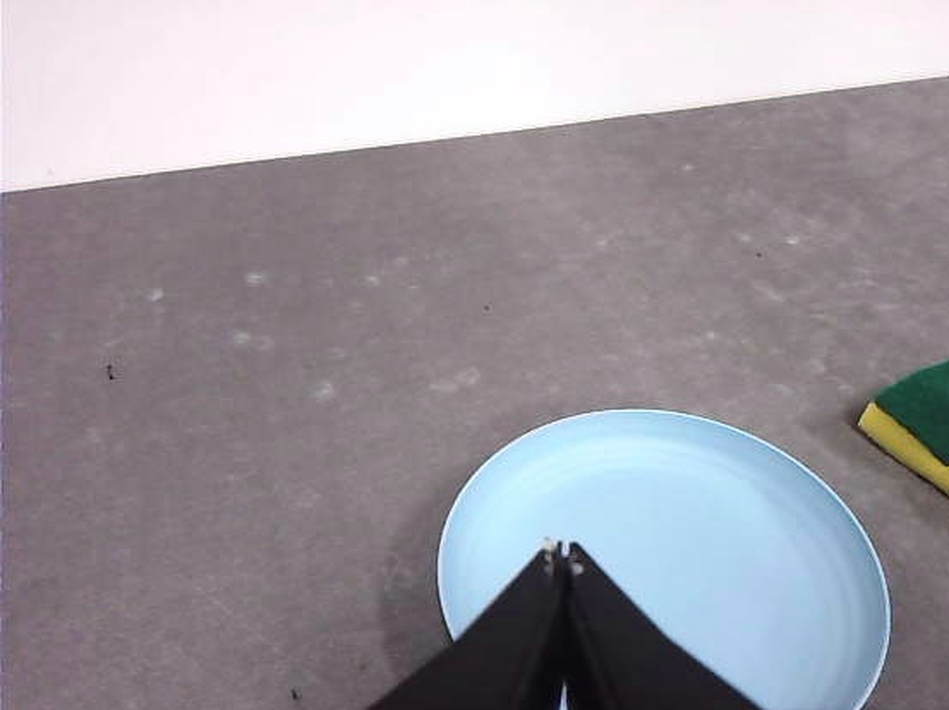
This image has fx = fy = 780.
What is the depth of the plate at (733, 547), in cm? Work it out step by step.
True size: about 20.2 cm
Opposite edges: (456, 497), (888, 603)
Apparent size = sqrt((888 - 456)^2 + (603 - 497)^2) = 445 px
Distance = focal length * true size / apparent size = 780 * 20.2 / 445 = 35.4 cm
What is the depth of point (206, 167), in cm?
68.2
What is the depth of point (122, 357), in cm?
48.1
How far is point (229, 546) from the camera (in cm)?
37.7
